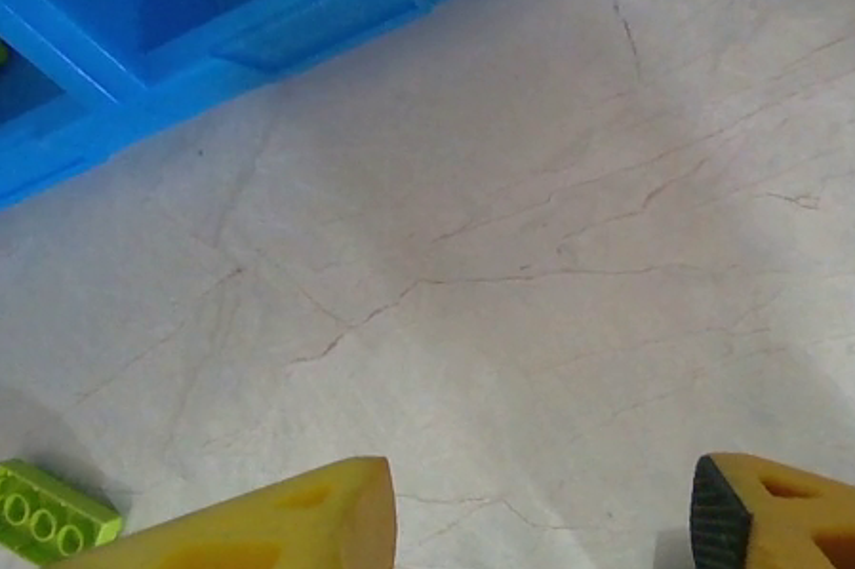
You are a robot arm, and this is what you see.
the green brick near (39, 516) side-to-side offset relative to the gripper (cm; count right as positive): -21.4
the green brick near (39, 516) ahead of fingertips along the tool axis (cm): 15.9
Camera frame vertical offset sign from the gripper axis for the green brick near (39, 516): down
